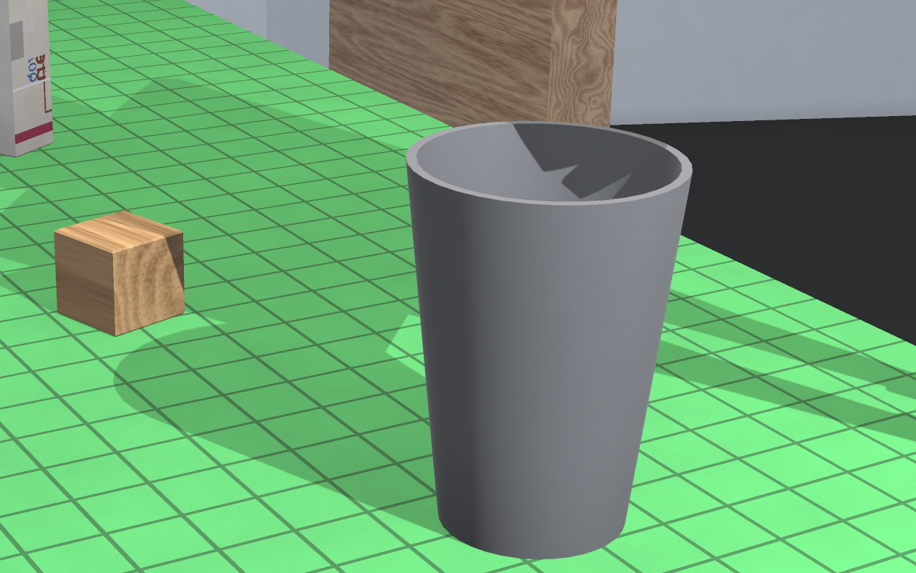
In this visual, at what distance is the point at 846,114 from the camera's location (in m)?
4.299

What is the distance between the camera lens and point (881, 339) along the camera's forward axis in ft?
2.471

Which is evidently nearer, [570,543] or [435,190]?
[435,190]

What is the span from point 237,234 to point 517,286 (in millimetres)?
320

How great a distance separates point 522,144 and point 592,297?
78 millimetres

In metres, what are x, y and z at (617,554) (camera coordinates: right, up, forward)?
(0.047, -0.079, 0.586)

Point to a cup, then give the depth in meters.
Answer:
[541, 323], 0.547 meters

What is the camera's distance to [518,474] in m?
0.569

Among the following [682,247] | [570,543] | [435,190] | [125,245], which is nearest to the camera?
[435,190]

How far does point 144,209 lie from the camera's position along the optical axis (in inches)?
34.27

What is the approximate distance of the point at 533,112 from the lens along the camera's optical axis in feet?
8.713

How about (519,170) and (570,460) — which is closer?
(570,460)

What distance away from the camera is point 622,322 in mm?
554

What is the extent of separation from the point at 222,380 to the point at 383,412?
2.43 inches

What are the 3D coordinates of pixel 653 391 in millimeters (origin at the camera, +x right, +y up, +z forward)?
(69, -37, 700)

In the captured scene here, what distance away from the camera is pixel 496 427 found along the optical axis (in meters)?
0.565

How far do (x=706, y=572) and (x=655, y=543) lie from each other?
22 mm

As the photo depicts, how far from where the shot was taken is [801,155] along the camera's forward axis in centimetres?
402.4
